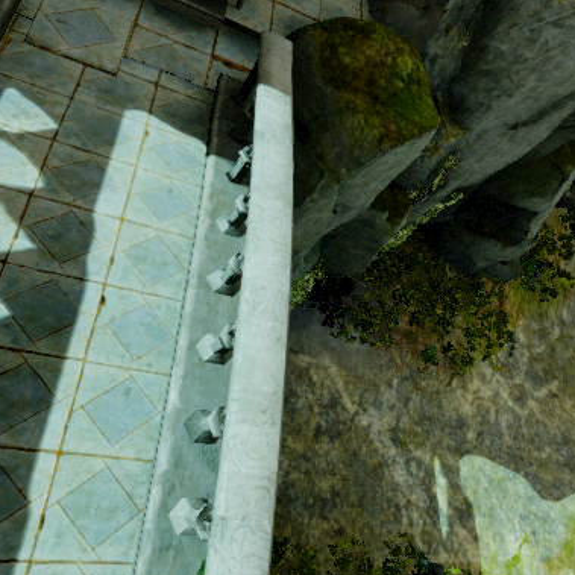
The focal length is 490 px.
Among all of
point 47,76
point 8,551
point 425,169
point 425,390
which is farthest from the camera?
point 425,390

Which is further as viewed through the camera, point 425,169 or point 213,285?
point 425,169

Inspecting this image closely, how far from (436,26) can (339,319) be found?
25.3 feet

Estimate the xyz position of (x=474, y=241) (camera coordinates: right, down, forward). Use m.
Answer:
(5.60, -1.42, 14.43)

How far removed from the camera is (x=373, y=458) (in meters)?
12.7

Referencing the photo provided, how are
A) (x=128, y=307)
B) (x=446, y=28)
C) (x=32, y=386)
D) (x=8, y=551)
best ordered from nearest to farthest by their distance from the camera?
(x=8, y=551) → (x=32, y=386) → (x=128, y=307) → (x=446, y=28)

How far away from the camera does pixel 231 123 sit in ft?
19.4

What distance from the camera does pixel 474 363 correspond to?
14.8 meters

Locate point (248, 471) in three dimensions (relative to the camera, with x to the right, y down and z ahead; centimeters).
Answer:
(-24, 112, 313)

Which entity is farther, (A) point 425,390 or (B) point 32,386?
(A) point 425,390

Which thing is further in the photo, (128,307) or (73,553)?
(128,307)

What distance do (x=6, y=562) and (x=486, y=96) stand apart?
967cm

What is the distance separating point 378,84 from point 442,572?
1121 centimetres

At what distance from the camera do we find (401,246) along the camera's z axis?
49.5 feet

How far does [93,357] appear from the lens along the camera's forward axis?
435 cm

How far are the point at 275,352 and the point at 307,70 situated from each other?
15.8ft

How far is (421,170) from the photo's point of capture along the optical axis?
954cm

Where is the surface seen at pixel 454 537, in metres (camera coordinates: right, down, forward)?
(4.22, 6.23, 12.90)

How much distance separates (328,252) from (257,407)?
7.67 metres

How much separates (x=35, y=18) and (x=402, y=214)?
6990 mm

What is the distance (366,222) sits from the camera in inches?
368

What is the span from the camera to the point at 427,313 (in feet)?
47.7

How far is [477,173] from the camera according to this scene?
11.4 metres
